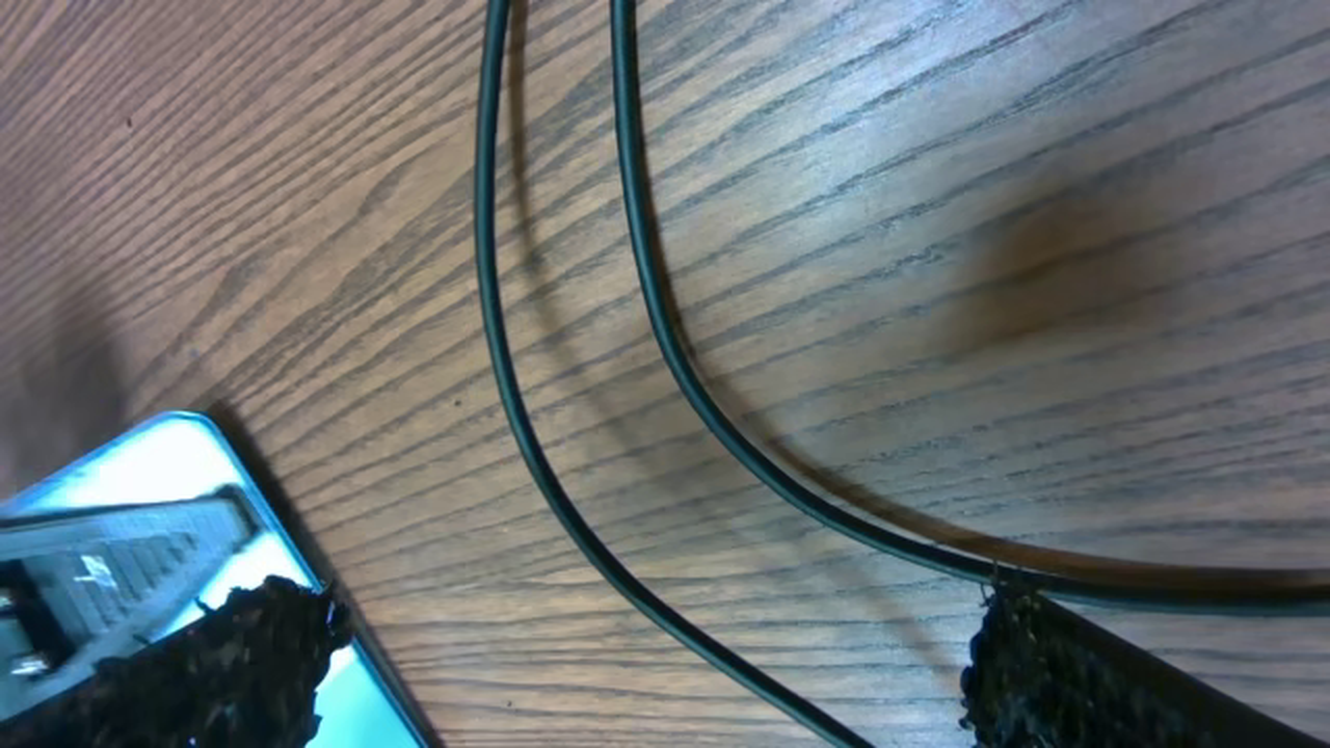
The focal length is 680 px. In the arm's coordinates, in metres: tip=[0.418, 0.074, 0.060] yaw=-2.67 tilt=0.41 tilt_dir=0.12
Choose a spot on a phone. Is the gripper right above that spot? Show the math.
Phone: at (94, 526)
Spot straight below the gripper: (772, 442)
Gap right in the image ≈ -0.200 m
Gap up in the image ≈ -0.045 m
Image right, in the arm's axes = (cos(yaw), sin(yaw)) = (cos(-2.67), sin(-2.67)) = (-0.891, -0.454)
Image up, in the arm's axes = (-sin(yaw), cos(yaw)) = (0.454, -0.891)
Move = gap right × image right + gap up × image up = -0.200 × (-0.891, -0.454) + (-0.045) × (0.454, -0.891) = (0.158, 0.131) m
Goal = tip + move = (0.418, 0.074) + (0.158, 0.131) = (0.576, 0.205) m
Distance to move = √(0.158² + 0.131²) = 0.205 m
Lined up (within 0.02 m)? 0.205 ≥ 0.02, so no
